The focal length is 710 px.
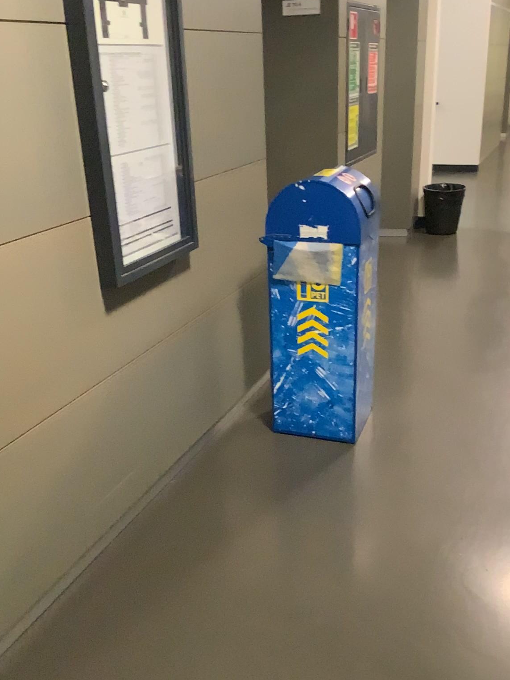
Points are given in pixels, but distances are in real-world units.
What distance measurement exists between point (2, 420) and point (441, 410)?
2021mm

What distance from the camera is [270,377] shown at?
10.1 ft

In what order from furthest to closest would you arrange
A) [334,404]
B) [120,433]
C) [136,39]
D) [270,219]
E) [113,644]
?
[334,404], [270,219], [120,433], [136,39], [113,644]

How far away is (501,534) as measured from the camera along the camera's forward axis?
2.34 meters

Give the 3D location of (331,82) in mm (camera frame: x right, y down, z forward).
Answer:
(435, -1472, 4091)

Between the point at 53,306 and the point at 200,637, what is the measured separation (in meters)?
1.01

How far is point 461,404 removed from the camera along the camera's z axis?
3.25 meters

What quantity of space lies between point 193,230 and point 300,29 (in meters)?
1.92

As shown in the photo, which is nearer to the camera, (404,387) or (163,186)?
(163,186)

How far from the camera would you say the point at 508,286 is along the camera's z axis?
4.81 metres

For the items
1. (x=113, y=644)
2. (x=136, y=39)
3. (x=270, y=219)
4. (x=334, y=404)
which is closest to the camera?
(x=113, y=644)

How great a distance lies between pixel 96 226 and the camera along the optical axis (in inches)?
82.8

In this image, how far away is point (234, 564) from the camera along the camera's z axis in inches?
88.9

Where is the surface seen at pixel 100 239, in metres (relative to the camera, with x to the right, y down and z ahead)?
(-0.46, -0.30, 2.12)

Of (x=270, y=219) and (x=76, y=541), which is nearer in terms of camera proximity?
(x=76, y=541)

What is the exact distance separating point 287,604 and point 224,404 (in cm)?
123

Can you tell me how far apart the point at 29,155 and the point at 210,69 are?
1102mm

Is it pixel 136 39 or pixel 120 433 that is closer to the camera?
pixel 136 39

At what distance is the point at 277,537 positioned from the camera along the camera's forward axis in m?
2.38

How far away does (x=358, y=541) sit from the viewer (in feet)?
7.71

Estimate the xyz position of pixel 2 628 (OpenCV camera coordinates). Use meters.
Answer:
(-0.69, 0.79, 1.94)

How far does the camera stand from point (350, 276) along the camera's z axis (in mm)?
2811

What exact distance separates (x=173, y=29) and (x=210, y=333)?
117cm
